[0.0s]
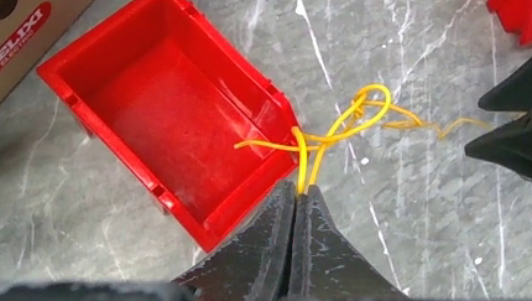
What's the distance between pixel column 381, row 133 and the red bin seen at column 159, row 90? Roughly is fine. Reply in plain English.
21 centimeters

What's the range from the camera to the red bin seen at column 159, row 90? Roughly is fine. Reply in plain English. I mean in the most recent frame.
That's 48 centimeters.

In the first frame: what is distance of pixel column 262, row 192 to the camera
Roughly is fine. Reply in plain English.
Roughly 44 centimeters from the viewpoint.

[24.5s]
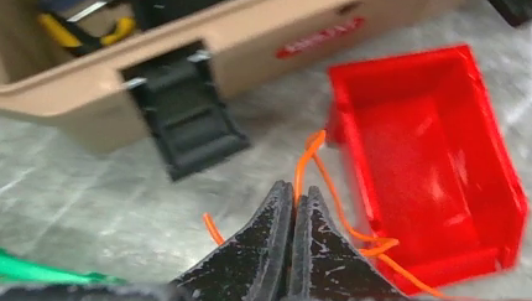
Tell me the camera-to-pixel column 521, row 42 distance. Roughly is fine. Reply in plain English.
That's 50 centimeters.

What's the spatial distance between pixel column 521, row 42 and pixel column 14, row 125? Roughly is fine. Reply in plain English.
Roughly 47 centimeters.

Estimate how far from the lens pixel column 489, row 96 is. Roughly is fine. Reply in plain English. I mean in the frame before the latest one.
The camera is 45 centimeters from pixel column 489, row 96.

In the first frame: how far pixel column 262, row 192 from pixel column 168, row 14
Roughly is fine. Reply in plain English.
That's roughly 17 centimeters.

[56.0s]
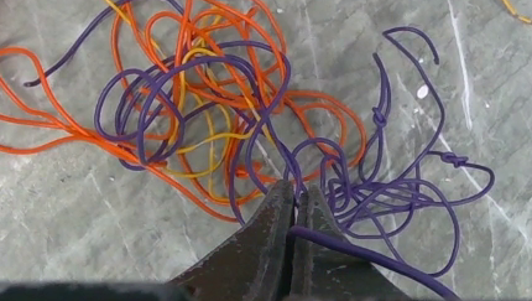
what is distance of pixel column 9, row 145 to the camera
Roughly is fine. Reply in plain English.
The depth is 23 centimeters.

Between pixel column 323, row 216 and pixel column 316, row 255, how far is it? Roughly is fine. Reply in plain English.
Looks like 2 centimeters.

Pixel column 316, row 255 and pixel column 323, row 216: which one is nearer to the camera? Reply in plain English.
Pixel column 316, row 255 is nearer the lens.

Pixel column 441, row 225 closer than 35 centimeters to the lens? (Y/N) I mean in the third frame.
Y

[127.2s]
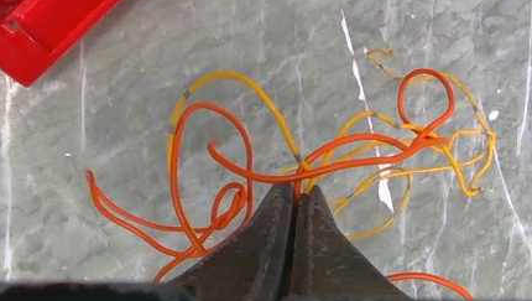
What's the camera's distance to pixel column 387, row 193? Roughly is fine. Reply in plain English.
About 30 centimeters from the camera.

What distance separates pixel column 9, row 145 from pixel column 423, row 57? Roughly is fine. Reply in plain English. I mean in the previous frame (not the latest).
Around 19 centimeters.

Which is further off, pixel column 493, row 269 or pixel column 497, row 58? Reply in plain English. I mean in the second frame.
Pixel column 497, row 58 is the farther one.

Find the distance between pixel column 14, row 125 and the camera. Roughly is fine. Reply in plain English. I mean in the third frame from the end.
Roughly 46 centimeters.

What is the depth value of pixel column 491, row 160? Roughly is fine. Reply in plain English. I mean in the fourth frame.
32 centimeters.

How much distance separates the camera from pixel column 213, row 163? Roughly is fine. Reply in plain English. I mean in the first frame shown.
Roughly 47 centimeters.

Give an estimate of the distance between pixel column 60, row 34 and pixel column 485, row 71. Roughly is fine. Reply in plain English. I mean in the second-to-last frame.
Estimated: 20 centimeters.

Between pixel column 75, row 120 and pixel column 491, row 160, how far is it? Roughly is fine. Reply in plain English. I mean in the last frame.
Approximately 24 centimeters.

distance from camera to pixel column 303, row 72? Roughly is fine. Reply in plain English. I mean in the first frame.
Around 51 centimeters.

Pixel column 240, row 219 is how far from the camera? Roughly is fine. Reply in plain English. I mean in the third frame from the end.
Somewhere near 45 centimeters.

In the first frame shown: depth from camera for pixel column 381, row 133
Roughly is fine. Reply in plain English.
It's 50 centimeters away.

